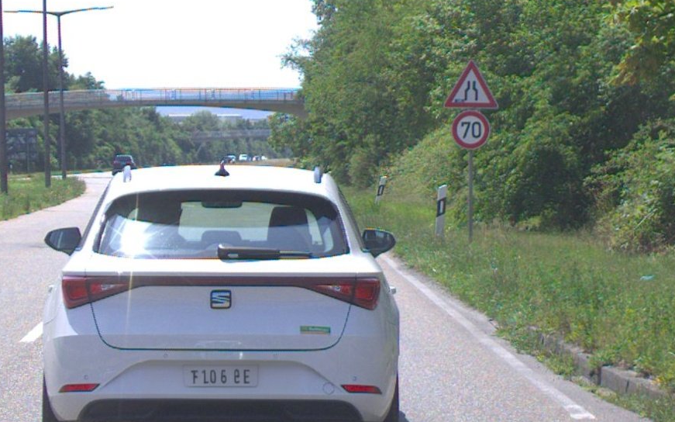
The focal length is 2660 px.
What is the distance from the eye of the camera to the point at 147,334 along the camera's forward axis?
455 inches

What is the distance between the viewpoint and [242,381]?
37.9 feet

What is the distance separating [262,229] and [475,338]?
1067cm

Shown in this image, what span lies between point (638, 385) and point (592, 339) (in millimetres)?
2711

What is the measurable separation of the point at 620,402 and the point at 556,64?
34.8m

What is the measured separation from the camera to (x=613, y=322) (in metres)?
19.0

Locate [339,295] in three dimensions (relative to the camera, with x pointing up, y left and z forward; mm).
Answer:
(-367, -6, 11645)

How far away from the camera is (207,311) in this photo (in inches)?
457

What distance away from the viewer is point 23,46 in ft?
251

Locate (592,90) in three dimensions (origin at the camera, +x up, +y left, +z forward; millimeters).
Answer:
(2258, -4807, 50223)

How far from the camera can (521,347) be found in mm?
21236

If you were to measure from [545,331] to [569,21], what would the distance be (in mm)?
29934

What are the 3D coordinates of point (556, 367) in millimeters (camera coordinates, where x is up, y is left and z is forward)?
(-1127, -1595, 19413)

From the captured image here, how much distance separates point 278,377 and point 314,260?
0.55 metres

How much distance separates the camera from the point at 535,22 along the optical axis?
2070 inches

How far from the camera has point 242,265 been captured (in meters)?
11.6

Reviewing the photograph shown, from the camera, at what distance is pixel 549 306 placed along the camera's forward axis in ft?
75.5
